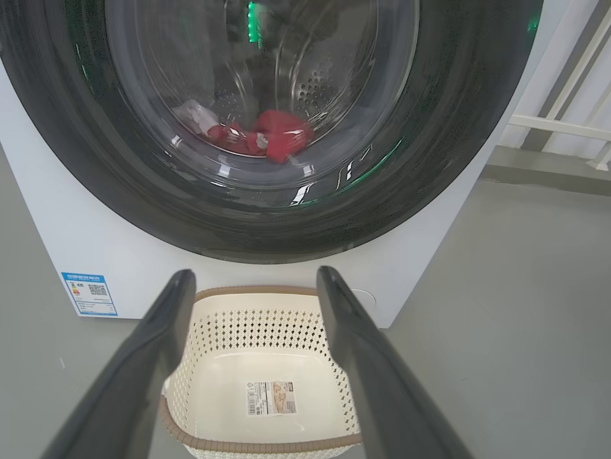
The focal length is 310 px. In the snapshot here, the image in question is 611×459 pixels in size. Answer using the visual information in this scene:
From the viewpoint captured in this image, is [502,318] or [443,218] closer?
[443,218]

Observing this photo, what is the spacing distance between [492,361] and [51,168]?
85.4 centimetres

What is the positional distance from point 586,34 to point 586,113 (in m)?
0.297

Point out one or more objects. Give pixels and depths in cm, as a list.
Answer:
- white railing (592, 127): 134.6 cm

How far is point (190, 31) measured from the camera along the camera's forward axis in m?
0.330

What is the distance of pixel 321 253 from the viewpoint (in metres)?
0.440

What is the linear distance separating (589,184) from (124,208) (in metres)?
1.771

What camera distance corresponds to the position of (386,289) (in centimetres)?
53.8

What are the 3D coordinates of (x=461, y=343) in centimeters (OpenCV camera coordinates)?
(33.6, 24.7, 70.2)

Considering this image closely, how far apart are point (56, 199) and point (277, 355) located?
0.424 metres

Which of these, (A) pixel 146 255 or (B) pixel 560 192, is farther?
(B) pixel 560 192

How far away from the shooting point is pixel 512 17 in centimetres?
29.9

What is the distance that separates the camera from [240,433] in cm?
43.5

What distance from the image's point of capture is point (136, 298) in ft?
1.593

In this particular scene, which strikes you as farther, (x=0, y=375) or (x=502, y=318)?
(x=502, y=318)

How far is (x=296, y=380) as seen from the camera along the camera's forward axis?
0.528 m

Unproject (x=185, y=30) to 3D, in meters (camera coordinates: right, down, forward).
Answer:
(-0.129, -0.215, 0.328)

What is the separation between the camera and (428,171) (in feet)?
1.281
